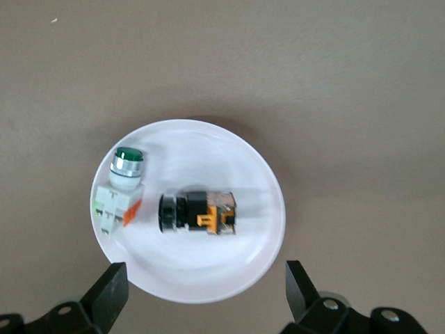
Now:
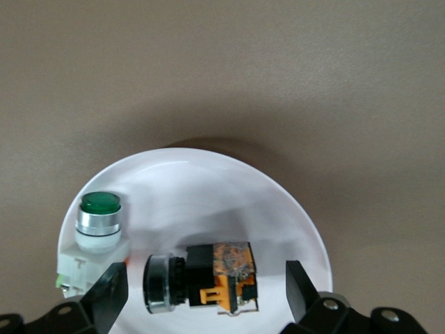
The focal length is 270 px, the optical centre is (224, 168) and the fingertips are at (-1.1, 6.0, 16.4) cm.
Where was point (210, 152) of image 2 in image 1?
[212, 124]
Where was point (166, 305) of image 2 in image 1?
[173, 227]
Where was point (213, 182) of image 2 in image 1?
[211, 148]
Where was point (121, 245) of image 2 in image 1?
[139, 187]
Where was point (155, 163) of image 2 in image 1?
[171, 130]
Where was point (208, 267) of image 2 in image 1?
[204, 201]
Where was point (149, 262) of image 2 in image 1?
[162, 198]
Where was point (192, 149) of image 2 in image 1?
[199, 122]
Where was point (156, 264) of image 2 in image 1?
[168, 199]
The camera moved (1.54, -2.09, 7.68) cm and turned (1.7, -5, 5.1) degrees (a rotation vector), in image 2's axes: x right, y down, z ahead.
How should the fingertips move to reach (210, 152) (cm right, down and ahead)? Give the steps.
Match in image 1: (212, 124)
Lens distortion: small
Corrected for the turn = (212, 124) rotated by (-1.7, 5, -5.1) degrees = (232, 132)
Parallax in x = 232 - 210 = 22 px
Pixels from centre = 232 - 224 = 8 px
Depth = (focal length * move right - pixels from centre * move ahead) / parallax = (270 * 1.54 - 8 * 7.68) / 22 = (415.8 - 61.44) / 22 = 354.36 / 22 = 16.1 cm
Right of the camera = (x - centre x) * depth / focal length = (210 - 224) * 16.1 / 270 = -0.8 cm
Down from the camera = (y - centre y) * depth / focal length = (152 - 168) * 16.1 / 270 = -1.0 cm
From the fingertips = (right, down, depth) - fingertips = (-0.8, -1.0, 16.1) - (-1.1, 6.0, 16.4) = (0.3, -7.0, -0.3) cm
Between the fingers? no
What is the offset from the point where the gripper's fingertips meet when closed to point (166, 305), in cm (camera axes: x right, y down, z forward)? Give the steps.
Match in image 1: (173, 227)
Lens distortion: small
Corrected for the turn = (173, 227) rotated by (-1.7, 5, -5.1) degrees = (203, 238)
Parallax in y = 238 - 305 = -67 px
Pixels from centre = 238 - 168 = 70 px
Depth = (focal length * move down - pixels from centre * move ahead) / parallax = (270 * (-2.09) - 70 * 7.68) / (-67) = (-564.3 - 537.6) / (-67) = -1101.9 / (-67) = 16.4 cm
Right of the camera = (x - centre x) * depth / focal length = (166 - 224) * 16.4 / 270 = -3.5 cm
Down from the camera = (y - centre y) * depth / focal length = (305 - 168) * 16.4 / 270 = 8.3 cm
From the fingertips = (right, down, depth) - fingertips = (-3.5, 8.3, 16.4) - (-1.1, 6.0, 16.4) = (-2.4, 2.3, 0.0) cm
Between the fingers? no
